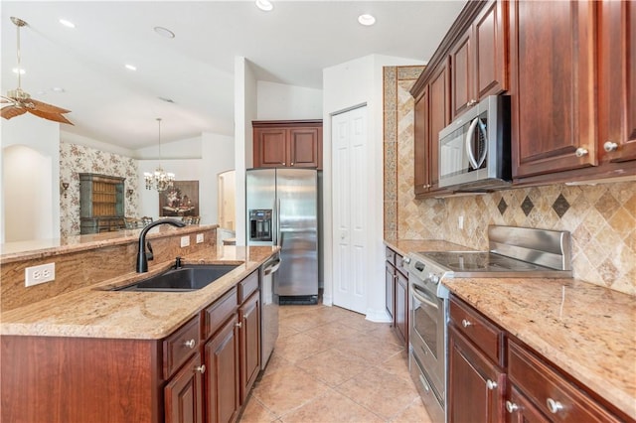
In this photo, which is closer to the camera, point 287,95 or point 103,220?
point 287,95

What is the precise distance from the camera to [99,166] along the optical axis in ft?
26.2

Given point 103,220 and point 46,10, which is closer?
point 46,10

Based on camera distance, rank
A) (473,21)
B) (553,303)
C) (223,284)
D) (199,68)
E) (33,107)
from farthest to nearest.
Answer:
(199,68), (33,107), (473,21), (223,284), (553,303)

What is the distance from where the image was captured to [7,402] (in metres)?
0.99

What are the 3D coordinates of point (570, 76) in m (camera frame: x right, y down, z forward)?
(0.89, -0.48, 1.08)

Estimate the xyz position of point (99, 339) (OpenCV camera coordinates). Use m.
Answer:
(-0.69, 0.41, 0.97)

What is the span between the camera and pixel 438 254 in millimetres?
2252

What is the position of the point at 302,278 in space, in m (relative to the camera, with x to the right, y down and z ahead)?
(-0.20, 0.89, 4.07)

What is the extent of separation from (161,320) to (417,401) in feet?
5.91

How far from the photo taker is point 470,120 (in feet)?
5.79

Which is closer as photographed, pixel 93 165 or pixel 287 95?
pixel 287 95

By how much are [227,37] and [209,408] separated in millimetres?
3590

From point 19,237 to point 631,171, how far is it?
29.3 feet

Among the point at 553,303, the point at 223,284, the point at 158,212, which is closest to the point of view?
the point at 553,303

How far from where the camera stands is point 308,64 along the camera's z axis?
392 cm

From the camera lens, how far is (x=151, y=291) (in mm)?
1426

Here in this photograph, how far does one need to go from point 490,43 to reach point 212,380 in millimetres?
2164

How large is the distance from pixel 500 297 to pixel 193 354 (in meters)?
1.24

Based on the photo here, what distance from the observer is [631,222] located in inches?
47.8

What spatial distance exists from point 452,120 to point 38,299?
8.22ft

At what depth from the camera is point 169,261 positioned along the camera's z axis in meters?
2.14

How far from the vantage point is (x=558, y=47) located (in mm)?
1138
